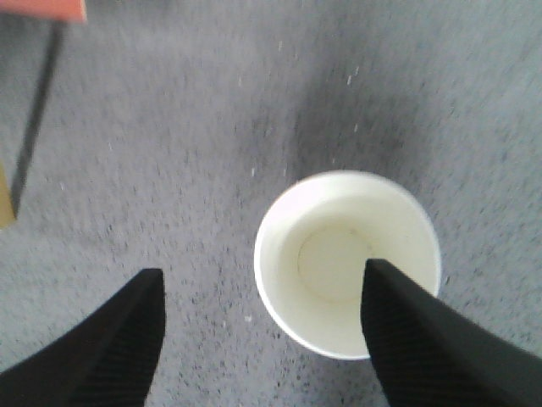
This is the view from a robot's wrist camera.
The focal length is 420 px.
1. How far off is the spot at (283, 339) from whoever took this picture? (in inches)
I'd say 12.5 inches.
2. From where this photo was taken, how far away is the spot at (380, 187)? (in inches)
The spot at (380, 187) sits about 8.7 inches away.
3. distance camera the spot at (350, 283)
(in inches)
Its depth is about 11.4 inches.
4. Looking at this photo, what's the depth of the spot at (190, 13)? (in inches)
15.8 inches from the camera.
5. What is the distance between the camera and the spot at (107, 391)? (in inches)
Around 3.0 inches.
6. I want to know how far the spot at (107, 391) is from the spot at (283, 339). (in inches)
My estimate is 10.1 inches.
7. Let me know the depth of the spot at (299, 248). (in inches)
Depth: 11.7 inches.
